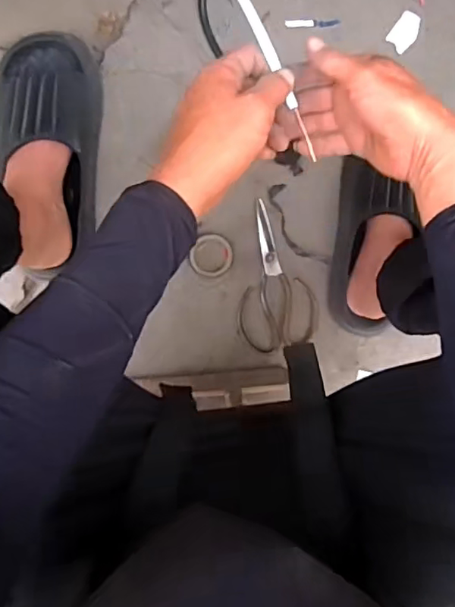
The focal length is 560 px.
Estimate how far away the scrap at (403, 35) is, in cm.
79.5
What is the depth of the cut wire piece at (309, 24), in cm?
76.5
